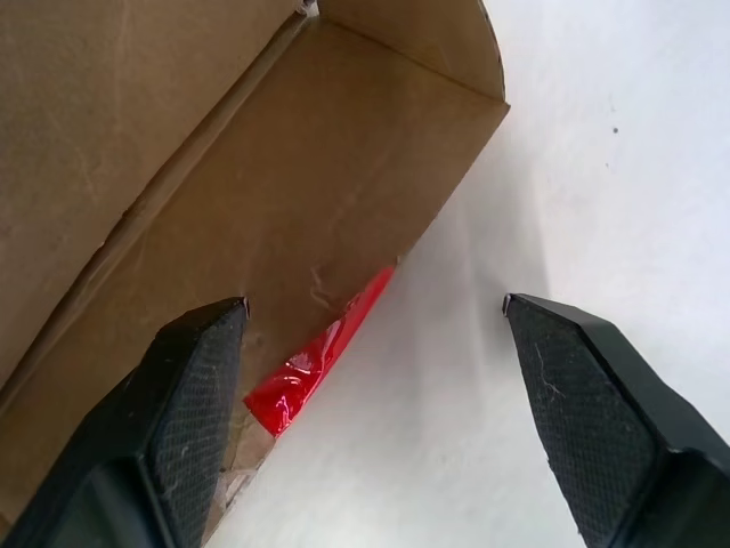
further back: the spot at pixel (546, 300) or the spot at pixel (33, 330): the spot at pixel (33, 330)
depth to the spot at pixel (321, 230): 119 mm
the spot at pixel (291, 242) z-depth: 119 mm
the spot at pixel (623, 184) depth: 120 mm
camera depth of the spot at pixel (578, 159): 123 mm
